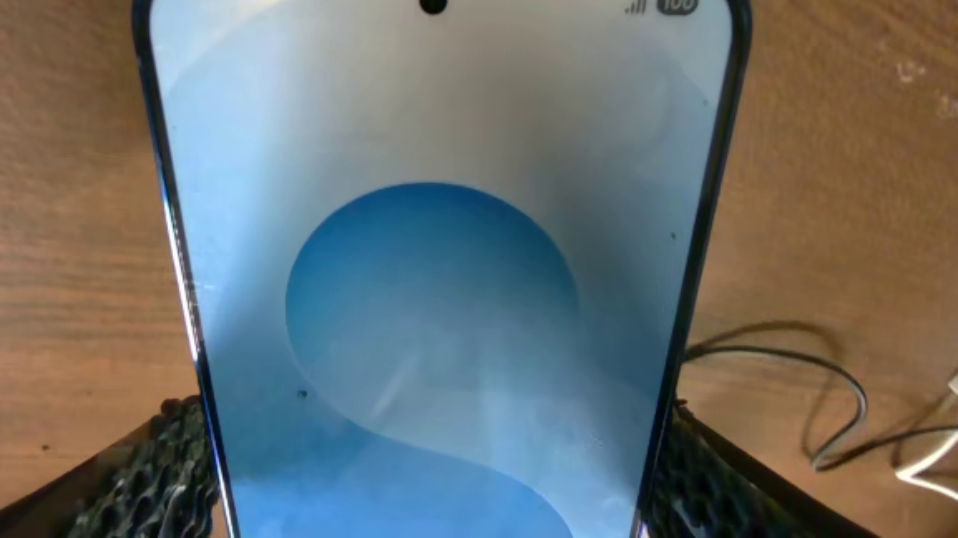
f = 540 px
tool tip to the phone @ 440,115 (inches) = 2.2
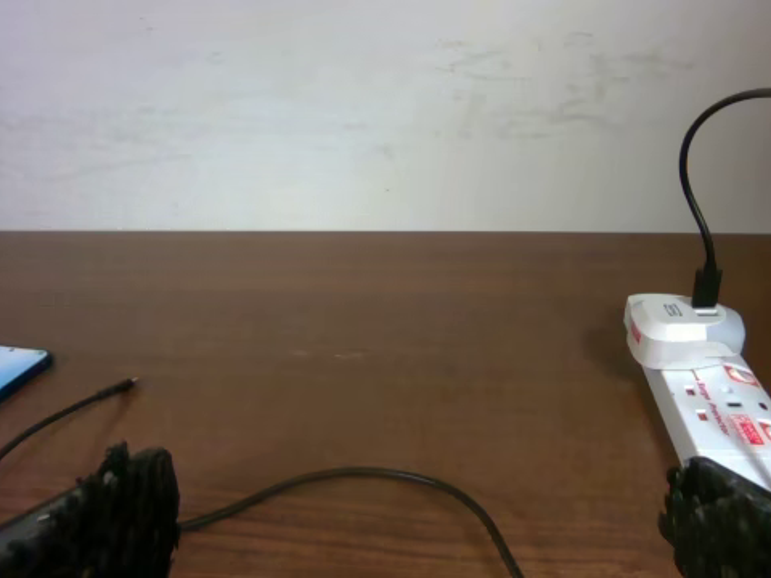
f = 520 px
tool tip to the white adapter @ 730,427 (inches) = 10.8
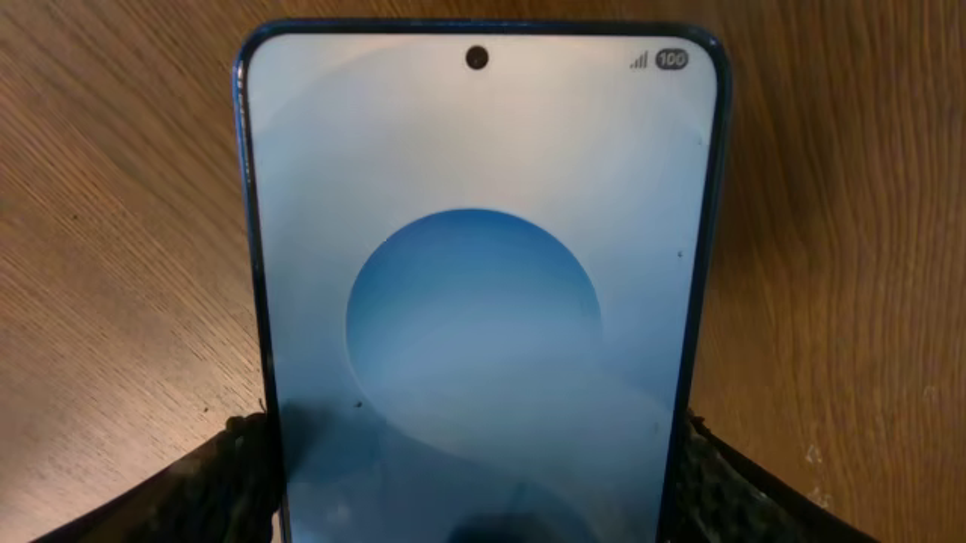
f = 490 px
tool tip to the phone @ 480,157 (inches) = 2.2
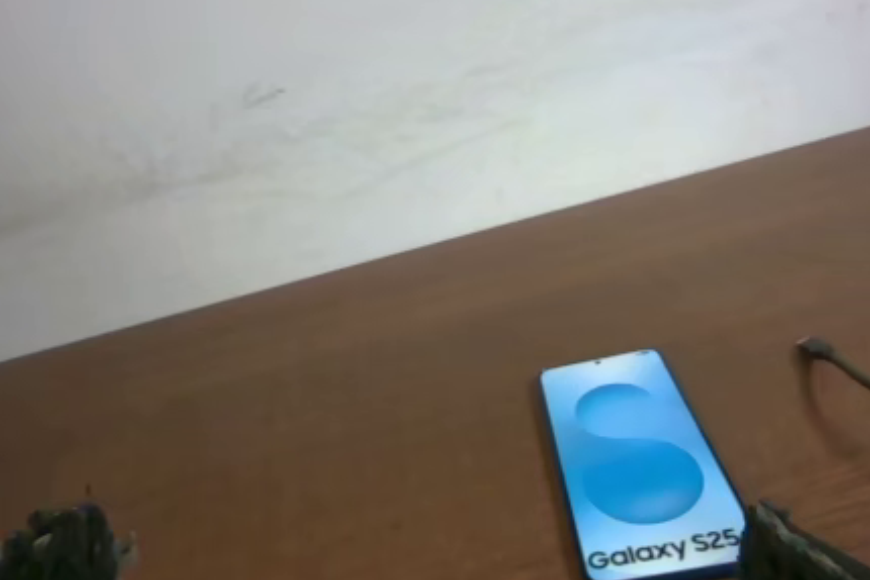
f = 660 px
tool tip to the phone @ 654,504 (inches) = 9.3
